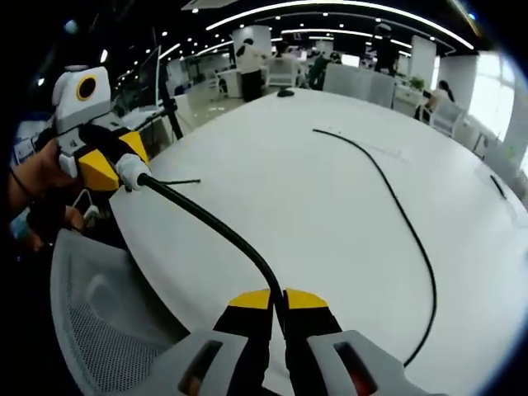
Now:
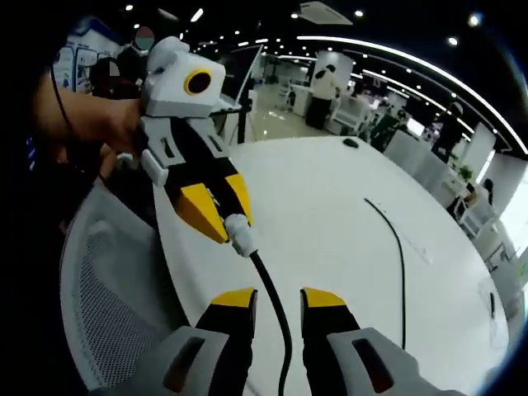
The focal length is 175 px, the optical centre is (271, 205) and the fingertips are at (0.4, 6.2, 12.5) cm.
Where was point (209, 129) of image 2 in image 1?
[110, 119]
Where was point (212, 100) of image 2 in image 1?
[105, 96]
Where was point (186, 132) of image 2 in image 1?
[89, 128]
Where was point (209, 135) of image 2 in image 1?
[109, 122]
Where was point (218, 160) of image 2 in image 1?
[114, 132]
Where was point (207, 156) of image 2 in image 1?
[105, 133]
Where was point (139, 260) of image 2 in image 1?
[120, 284]
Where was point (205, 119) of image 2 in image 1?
[107, 114]
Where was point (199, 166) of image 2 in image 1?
[98, 142]
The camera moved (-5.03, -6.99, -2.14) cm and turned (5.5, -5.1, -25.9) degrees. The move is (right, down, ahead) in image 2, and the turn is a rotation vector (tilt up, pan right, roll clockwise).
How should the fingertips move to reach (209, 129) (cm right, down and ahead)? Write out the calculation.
Match in image 1: (110, 119)
Lens distortion: too large to triangulate
Depth by eye ≈ 14.5 cm
Right of the camera ≈ -5.8 cm
Down from the camera ≈ -7.1 cm
From the fingertips = (right, down, depth) - fingertips = (-5.8, -7.1, 14.5) - (0.4, 6.2, 12.5) = (-6.2, -13.3, 2.0) cm
Between the fingers? no
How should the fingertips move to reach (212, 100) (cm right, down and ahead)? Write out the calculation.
Match in image 1: (105, 96)
Lens distortion: too large to triangulate
Depth by eye ≈ 13.3 cm
Right of the camera ≈ -5.5 cm
Down from the camera ≈ -9.7 cm
From the fingertips = (right, down, depth) - fingertips = (-5.5, -9.7, 13.3) - (0.4, 6.2, 12.5) = (-5.9, -15.9, 0.8) cm
Between the fingers? no
